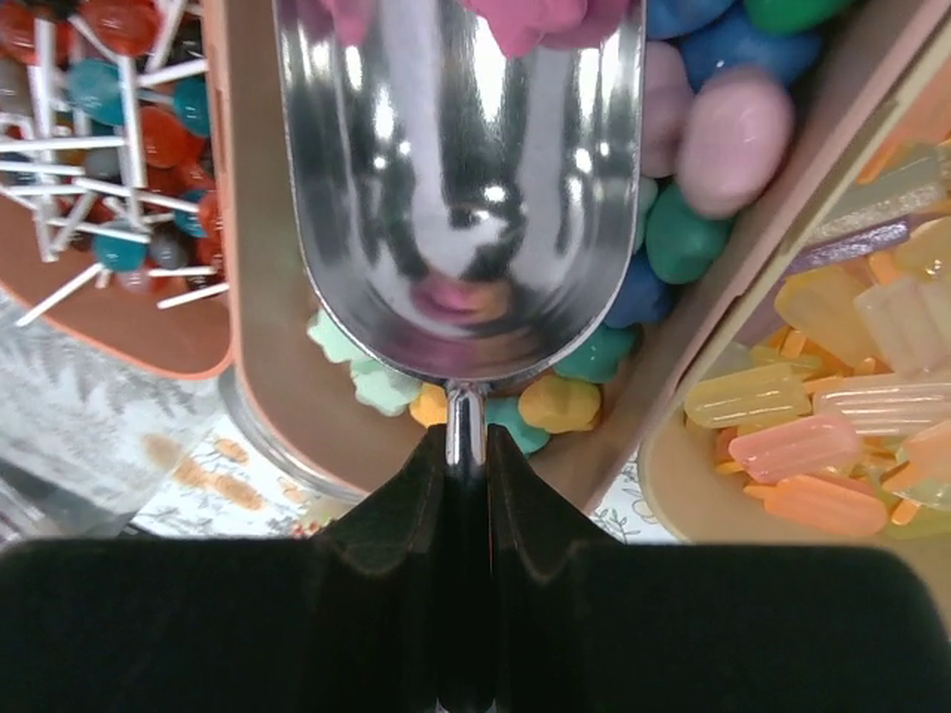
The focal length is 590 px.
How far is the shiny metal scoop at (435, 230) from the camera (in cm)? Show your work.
Physical span ≈ 6.3 cm
Opposite edges: (300, 230), (633, 230)
Apparent span = 633 - 300 = 333 px
Distance from the camera = focal length * physical span / apparent span = 590 * 6.3 / 333 = 11.2 cm
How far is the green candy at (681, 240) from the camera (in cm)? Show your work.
Physical span ≈ 1.5 cm
Opposite edges: (648, 219), (713, 260)
Apparent span = sqrt((713 - 648)^2 + (260 - 219)^2) = 77 px
Distance from the camera = focal length * physical span / apparent span = 590 * 1.5 / 77 = 11.5 cm
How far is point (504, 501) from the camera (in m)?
0.094
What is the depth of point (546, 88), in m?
0.099
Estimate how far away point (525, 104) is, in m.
0.100
